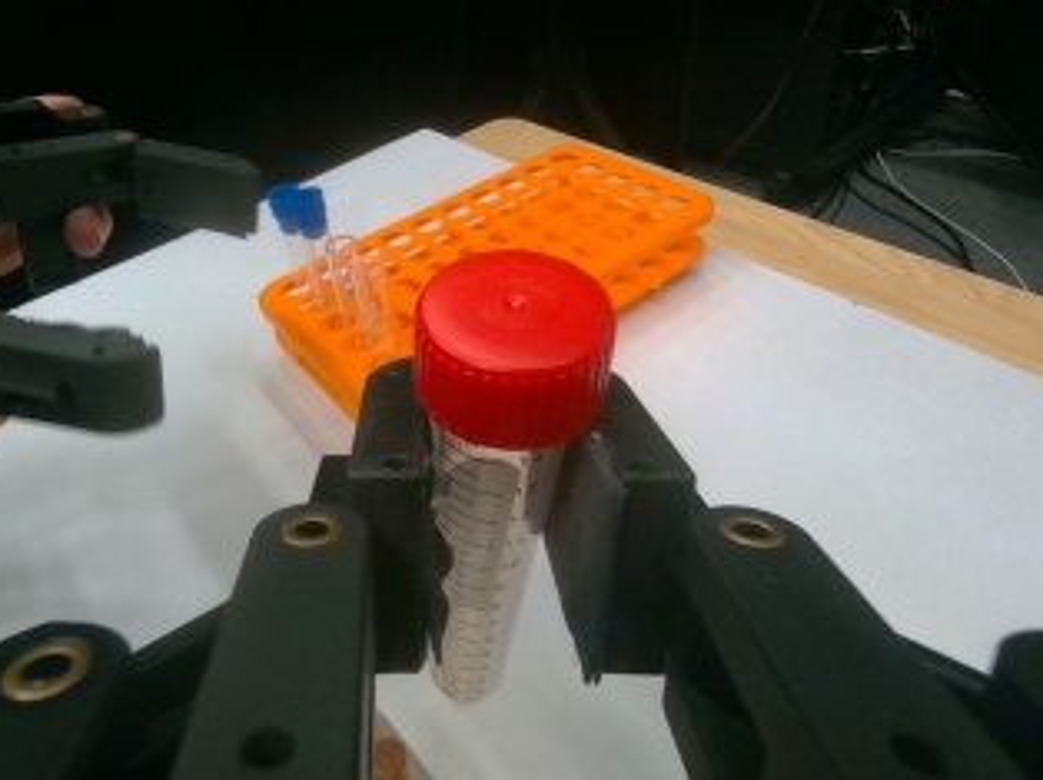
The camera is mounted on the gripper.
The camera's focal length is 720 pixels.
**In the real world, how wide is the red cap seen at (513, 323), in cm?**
Close to 2.0 cm.

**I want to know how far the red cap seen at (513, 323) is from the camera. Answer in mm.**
I'd estimate 77 mm.

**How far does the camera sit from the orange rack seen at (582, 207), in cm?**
Looks like 42.1 cm.

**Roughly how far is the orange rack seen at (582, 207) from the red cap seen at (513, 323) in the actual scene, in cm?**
Best guess: 36.7 cm.

